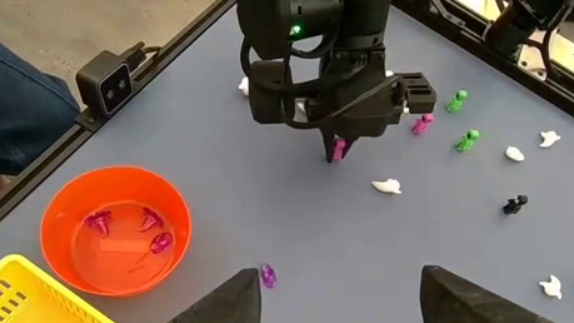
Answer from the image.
Q1. How far forward, along the gripper's axis, is the round orange plastic bowl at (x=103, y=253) from the tips of the jaws? A rough figure will do.
A1. 24 centimetres

Q2. How far forward, along the gripper's axis, is the yellow basket at (x=16, y=303) from the tips of the jaws? A rough figure will do.
A2. 19 centimetres

Q3. need to line the fingers up with the round orange plastic bowl, which way, left or right?
A3. left

Q4. sideways + vertical offset from gripper axis to the yellow basket at (x=16, y=303)
A rough figure will do.
A4. left 24 centimetres and down 12 centimetres

